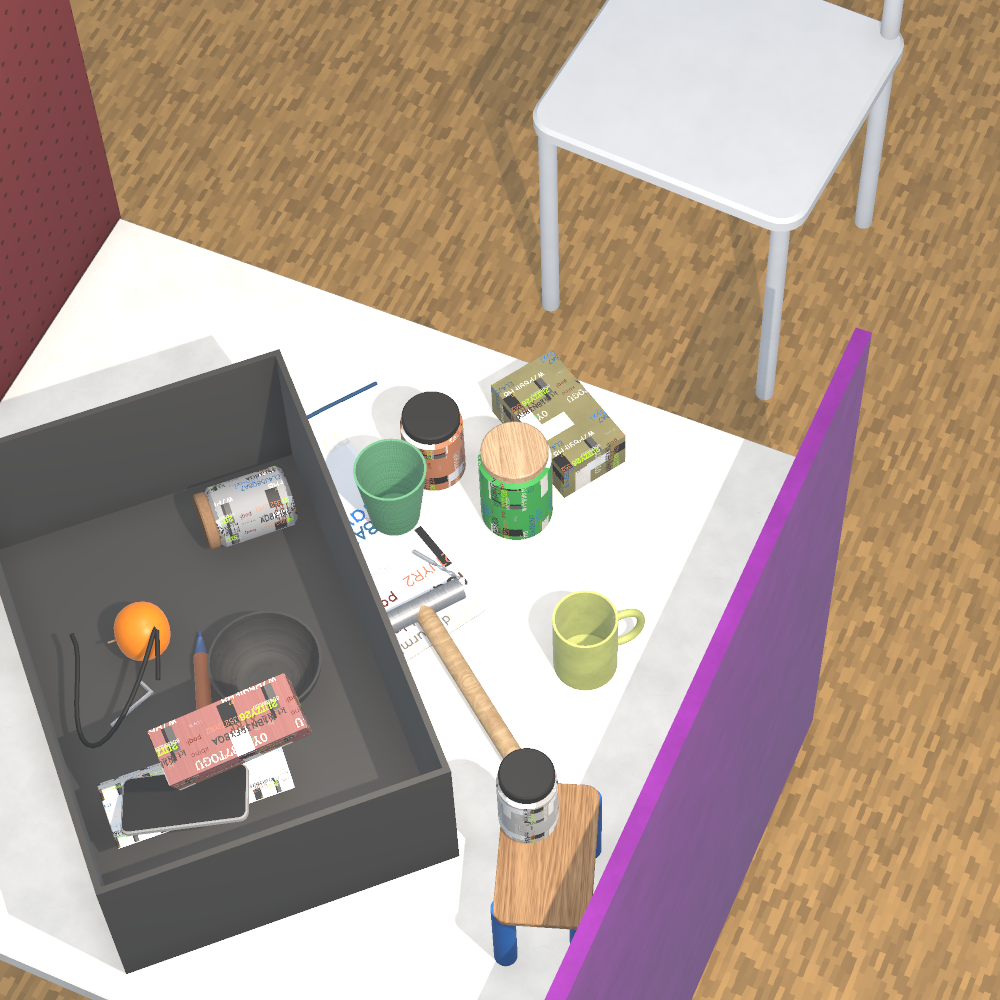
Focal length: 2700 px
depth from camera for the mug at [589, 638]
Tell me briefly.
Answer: About 3.25 meters from the camera.
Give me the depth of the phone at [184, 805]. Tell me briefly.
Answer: Depth: 3.03 meters.
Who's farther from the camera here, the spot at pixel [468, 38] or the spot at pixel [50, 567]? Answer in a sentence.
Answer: The spot at pixel [468, 38] is further away.
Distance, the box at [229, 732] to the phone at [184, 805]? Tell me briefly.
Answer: Close to 0.15 meters.
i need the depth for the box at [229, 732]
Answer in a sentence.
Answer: I'd say 2.93 meters.
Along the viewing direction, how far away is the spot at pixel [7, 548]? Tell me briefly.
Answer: Roughly 3.34 meters from the viewpoint.
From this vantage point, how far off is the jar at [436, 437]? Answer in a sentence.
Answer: That's 3.28 meters.
